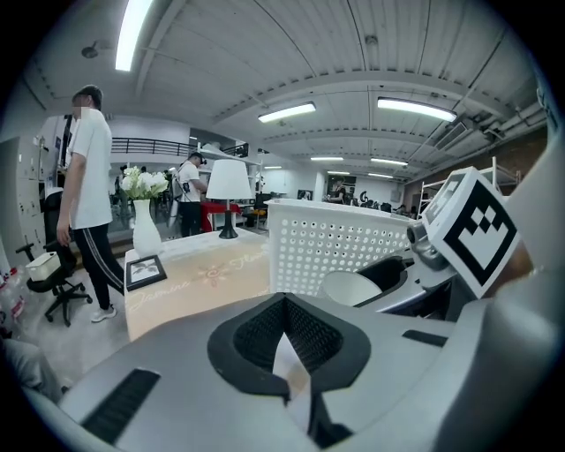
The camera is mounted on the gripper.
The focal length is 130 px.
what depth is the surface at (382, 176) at around 427.1 cm
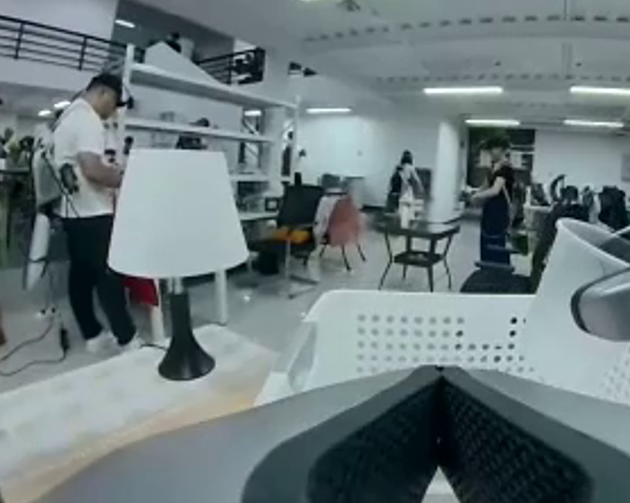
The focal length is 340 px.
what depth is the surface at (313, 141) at around 509.6 cm
